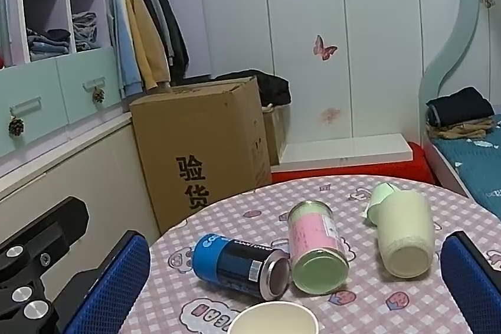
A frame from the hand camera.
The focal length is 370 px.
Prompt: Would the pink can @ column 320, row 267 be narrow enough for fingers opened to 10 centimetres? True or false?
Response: true

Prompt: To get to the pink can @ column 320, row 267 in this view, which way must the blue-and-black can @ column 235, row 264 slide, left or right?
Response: right

